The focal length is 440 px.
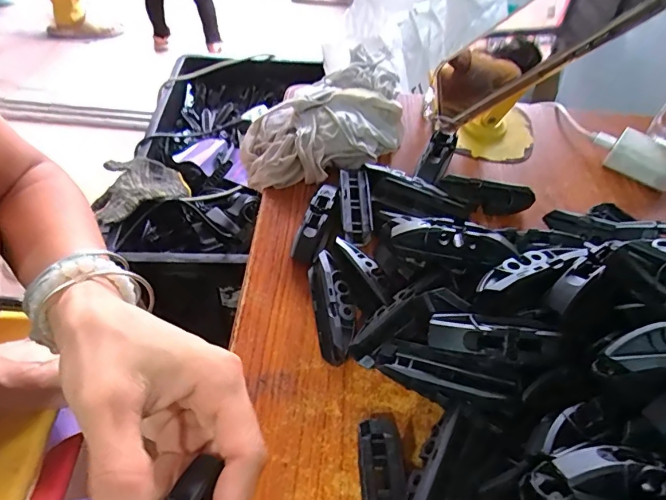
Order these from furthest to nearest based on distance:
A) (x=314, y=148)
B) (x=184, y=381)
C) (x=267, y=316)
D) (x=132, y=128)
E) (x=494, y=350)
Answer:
1. (x=132, y=128)
2. (x=314, y=148)
3. (x=267, y=316)
4. (x=494, y=350)
5. (x=184, y=381)

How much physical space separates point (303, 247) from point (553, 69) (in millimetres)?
217

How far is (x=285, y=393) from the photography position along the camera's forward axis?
249 millimetres

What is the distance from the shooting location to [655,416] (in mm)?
186

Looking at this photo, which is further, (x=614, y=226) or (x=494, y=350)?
(x=614, y=226)

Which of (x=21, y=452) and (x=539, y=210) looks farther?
(x=21, y=452)

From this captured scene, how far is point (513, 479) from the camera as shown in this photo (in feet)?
0.65

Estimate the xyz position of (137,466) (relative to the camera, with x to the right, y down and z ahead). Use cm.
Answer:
(-6.9, 7.6, 15.7)

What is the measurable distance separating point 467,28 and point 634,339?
0.64m

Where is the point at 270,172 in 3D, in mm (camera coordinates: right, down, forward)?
(-49, -61, 348)

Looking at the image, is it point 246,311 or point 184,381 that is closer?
point 184,381

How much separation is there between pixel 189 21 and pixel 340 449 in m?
1.67

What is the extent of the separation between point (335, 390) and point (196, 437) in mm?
83

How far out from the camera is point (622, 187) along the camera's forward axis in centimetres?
38.7

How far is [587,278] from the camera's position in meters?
0.23

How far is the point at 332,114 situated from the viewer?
0.36 m

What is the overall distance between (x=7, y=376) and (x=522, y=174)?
0.49 m

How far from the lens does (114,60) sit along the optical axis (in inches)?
65.18

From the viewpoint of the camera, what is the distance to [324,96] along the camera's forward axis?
36.7 centimetres

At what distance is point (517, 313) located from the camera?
0.23 m

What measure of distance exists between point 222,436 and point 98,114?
4.417 ft

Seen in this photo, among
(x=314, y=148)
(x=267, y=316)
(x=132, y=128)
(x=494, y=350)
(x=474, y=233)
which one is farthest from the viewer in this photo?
(x=132, y=128)

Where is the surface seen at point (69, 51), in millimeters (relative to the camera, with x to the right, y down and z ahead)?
(-979, -736, 1647)
